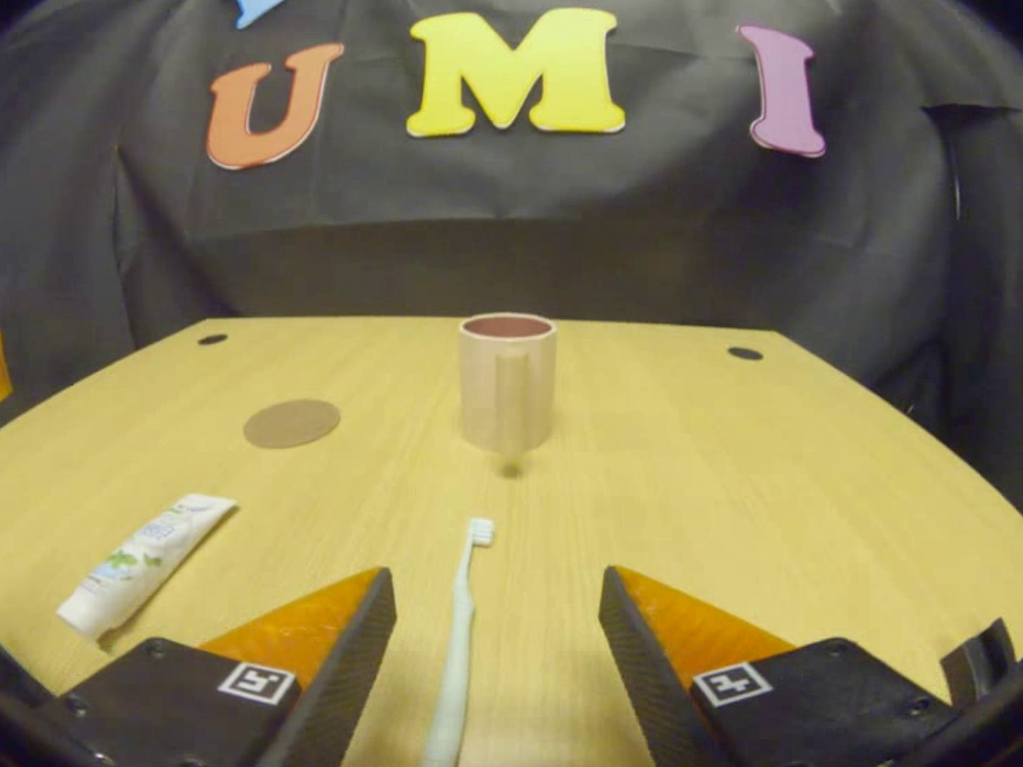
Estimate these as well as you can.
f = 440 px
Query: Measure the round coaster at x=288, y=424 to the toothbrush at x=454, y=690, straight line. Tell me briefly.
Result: Just about 0.304 m.
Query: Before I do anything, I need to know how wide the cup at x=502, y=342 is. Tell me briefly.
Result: Maybe 0.068 m.
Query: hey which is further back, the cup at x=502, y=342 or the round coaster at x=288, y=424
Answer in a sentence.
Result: The round coaster lies farther out.
